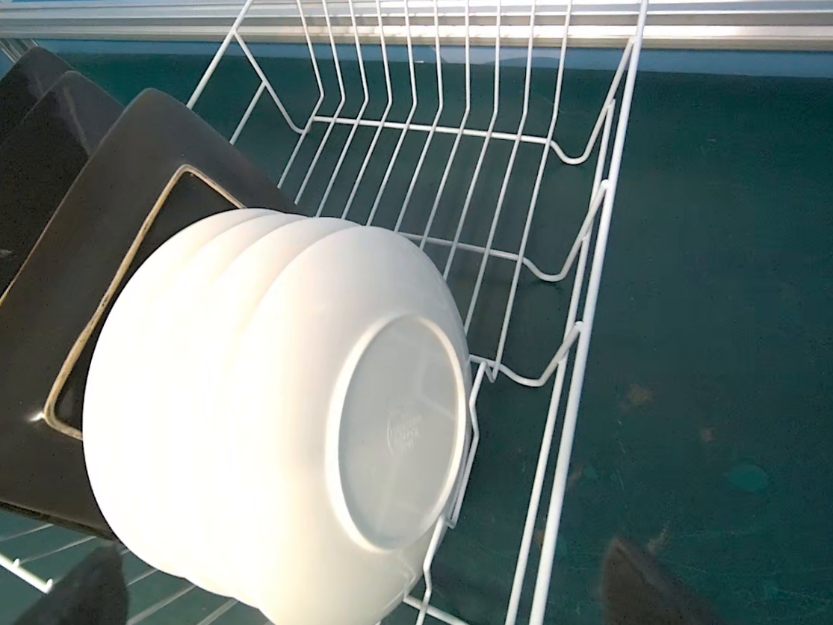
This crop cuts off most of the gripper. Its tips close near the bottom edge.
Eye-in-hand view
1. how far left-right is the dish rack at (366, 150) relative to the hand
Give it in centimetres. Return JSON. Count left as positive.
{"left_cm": -1.8}
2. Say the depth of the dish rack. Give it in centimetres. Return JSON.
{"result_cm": 48.4}
